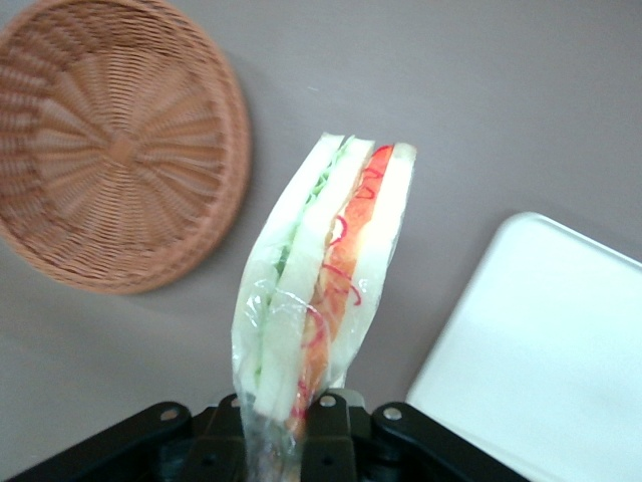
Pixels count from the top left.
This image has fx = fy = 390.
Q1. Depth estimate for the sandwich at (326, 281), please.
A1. 12.6 centimeters

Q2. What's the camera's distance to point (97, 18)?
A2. 37.8 centimeters

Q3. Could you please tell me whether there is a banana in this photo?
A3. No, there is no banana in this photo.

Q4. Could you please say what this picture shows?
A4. A black gripper holds a wrapped sandwich above a plain grey surface, with a round woven basket on the left and a white rectangular object with rounded corners on the right.

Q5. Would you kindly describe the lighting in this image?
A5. The lighting is bright, with the pale surfaces looking nearly washed out.

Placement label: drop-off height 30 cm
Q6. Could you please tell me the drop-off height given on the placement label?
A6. The drop-off height on the label is 30 cm.

